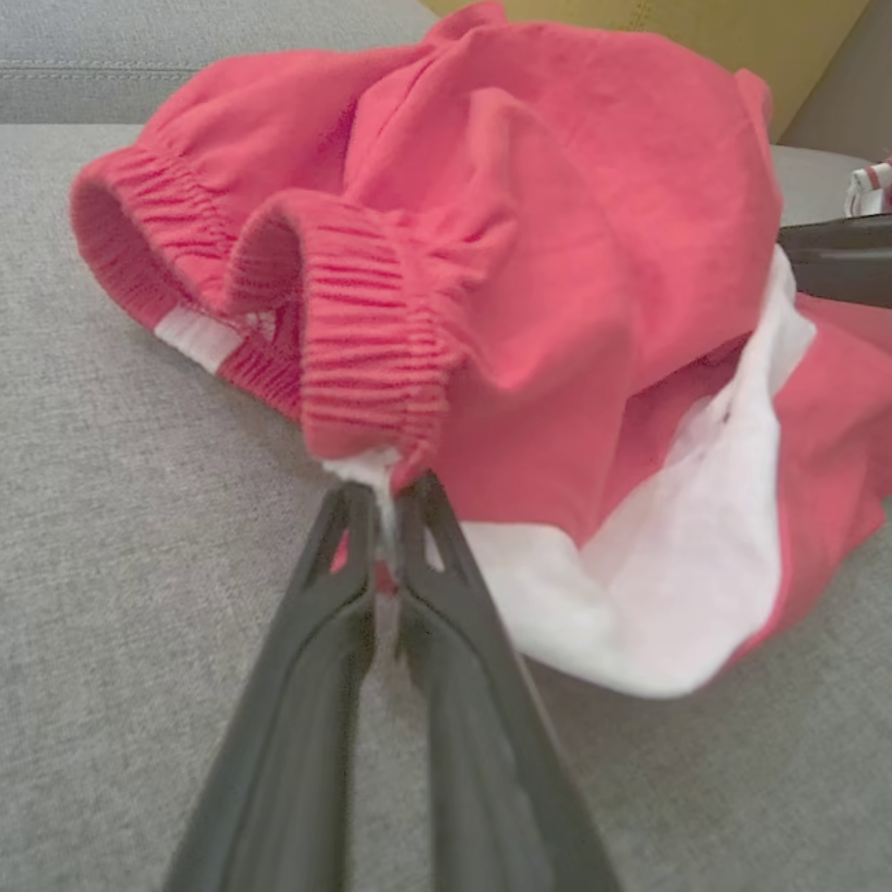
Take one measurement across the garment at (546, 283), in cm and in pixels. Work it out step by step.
Actual size ≈ 18.1 cm
Edges: (277, 53), (853, 547)
Size in pixels = √((853 - 277)² + (547 - 53)²) = 759 px
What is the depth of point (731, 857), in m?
0.124
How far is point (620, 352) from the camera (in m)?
0.120
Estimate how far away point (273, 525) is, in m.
0.147
